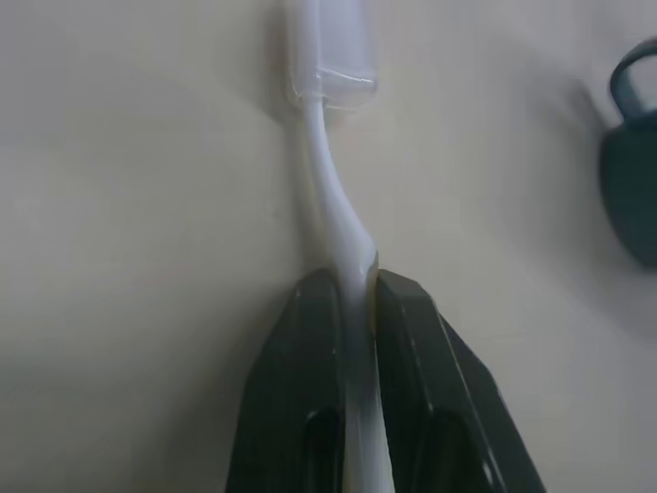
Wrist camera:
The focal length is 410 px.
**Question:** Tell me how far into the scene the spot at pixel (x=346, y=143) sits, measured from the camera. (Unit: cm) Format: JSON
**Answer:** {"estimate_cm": 11.2}

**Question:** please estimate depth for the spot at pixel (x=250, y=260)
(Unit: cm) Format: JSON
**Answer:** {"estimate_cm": 9.4}

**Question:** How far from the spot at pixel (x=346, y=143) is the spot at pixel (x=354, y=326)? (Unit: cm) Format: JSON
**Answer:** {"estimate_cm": 5.2}

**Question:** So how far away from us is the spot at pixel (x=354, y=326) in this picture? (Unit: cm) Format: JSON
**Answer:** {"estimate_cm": 8.9}

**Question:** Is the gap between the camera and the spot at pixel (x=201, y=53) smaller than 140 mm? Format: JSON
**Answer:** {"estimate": true}

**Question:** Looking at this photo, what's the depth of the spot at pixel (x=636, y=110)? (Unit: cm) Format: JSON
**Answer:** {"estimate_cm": 17.2}

